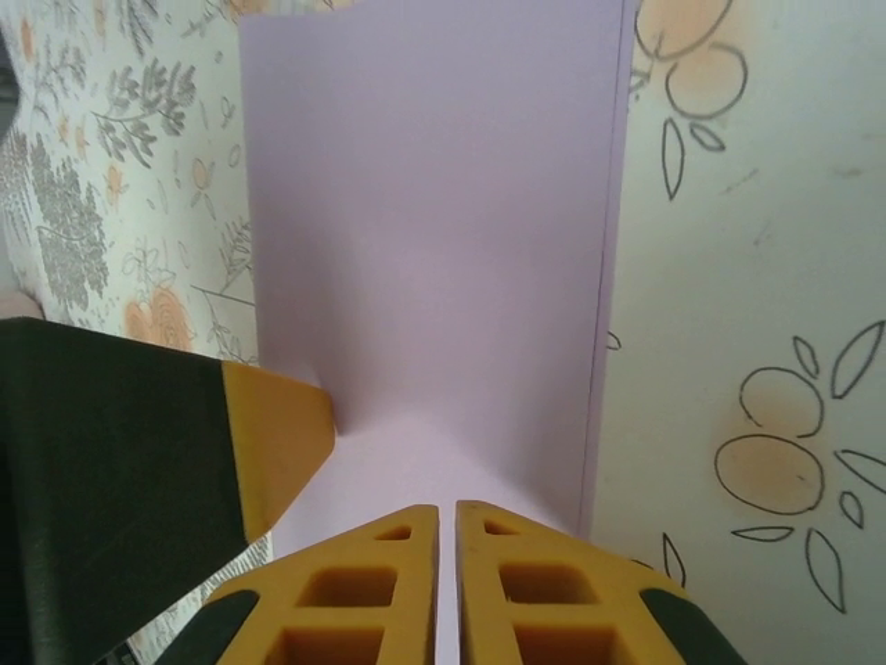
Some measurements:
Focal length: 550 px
Give me the side offset to the paper near (x=435, y=142), measured from the fingertips. I need it in centimetres. Format: JSON Positive means right.
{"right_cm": -0.2}
In the gripper's own coordinates, how far up or down is the paper near (x=435, y=142) from its approach axis in centimetres? Format: JSON Use signs: + is down.
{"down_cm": -5.9}
What is the depth gap between the gripper fingertips and the paper near (x=435, y=142), along the approach direction only in centimetres? Format: JSON
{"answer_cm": 3.8}
